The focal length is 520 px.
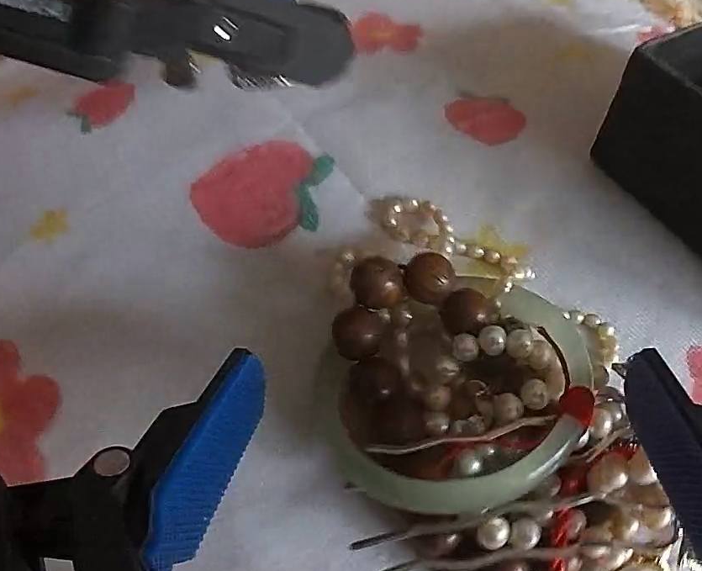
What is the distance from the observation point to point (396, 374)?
0.394 feet

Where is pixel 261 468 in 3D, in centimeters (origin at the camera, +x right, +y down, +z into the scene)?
(-2.5, 4.9, 13.3)

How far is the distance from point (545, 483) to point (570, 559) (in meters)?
0.025

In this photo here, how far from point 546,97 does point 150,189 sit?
0.586ft

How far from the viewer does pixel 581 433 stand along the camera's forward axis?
10.8 centimetres

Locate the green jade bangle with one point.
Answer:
(456, 486)

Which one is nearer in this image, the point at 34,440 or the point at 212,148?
the point at 34,440

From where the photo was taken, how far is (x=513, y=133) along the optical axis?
7.96 inches

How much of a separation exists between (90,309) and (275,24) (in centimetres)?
11.1

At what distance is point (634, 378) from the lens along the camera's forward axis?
98mm

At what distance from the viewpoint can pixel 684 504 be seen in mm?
71

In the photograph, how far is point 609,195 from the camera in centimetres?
18.4

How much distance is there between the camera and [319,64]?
11.4 cm

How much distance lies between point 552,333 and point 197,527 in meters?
0.093

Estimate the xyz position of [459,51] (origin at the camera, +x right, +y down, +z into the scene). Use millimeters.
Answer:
(52, -116, 235)

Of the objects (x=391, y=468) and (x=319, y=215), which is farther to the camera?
(x=319, y=215)

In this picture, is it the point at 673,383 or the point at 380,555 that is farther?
the point at 380,555

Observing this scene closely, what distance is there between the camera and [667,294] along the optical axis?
0.159 m
